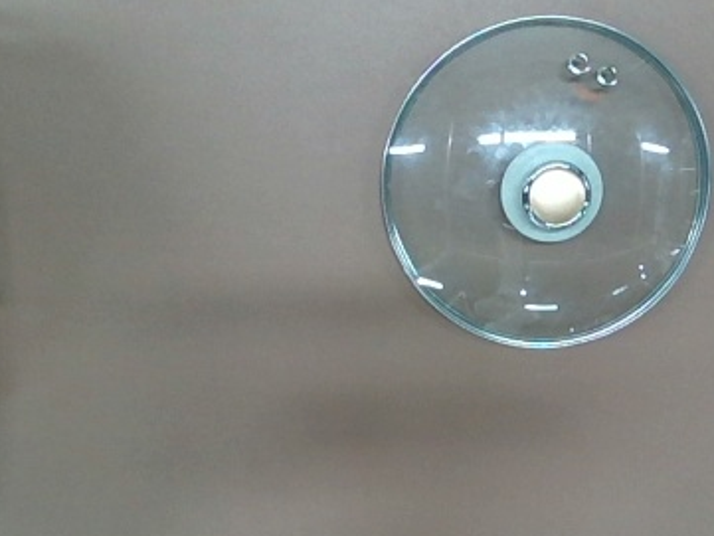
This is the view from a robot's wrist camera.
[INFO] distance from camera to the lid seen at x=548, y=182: 514 millimeters
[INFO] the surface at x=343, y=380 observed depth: 594 millimeters
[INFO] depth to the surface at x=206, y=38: 551 millimeters
